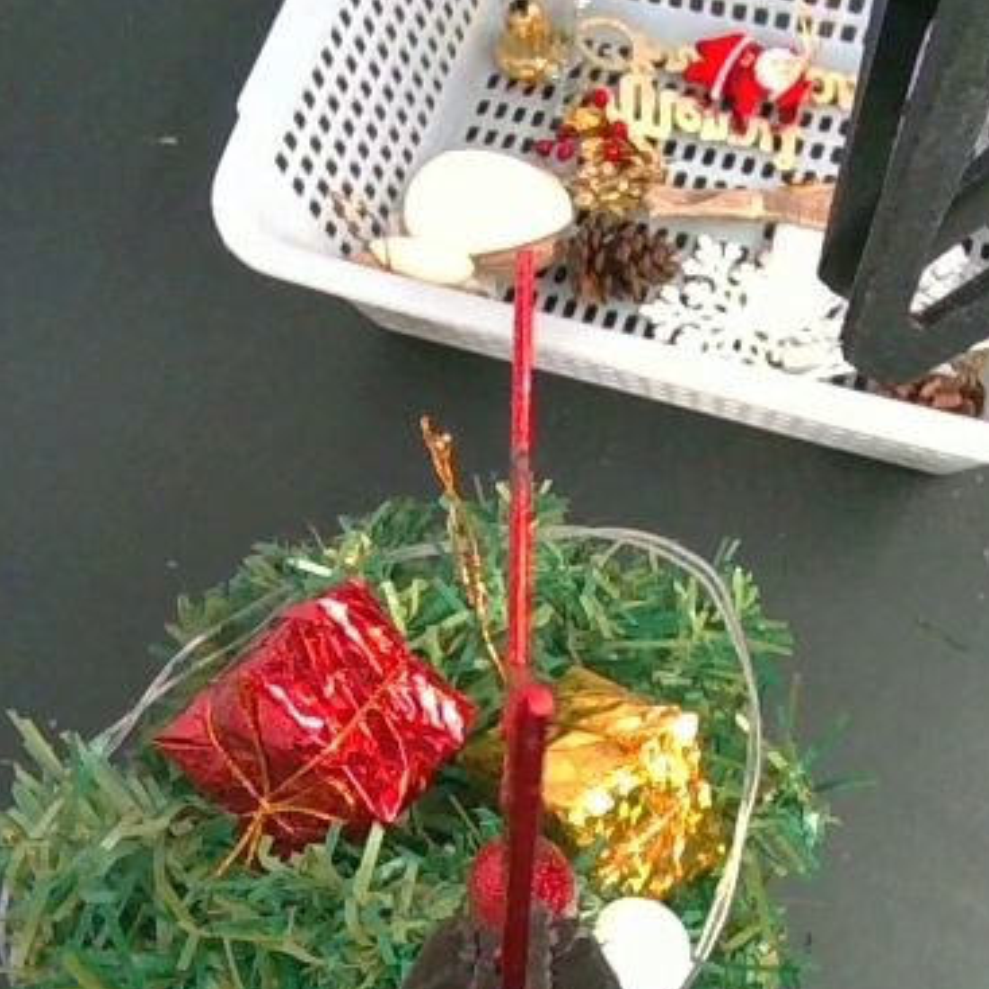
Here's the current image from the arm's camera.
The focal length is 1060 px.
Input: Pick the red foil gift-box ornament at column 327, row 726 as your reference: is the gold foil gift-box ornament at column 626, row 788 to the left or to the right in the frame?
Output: Right.
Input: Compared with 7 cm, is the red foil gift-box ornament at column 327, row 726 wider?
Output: No.
